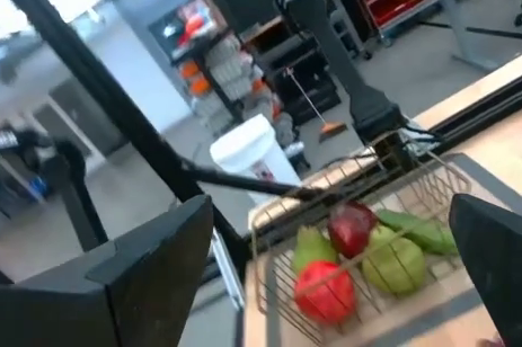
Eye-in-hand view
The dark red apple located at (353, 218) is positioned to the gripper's right.
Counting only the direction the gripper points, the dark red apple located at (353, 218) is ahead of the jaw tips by 0.370 meters.
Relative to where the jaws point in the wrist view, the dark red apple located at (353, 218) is 0.232 meters down.
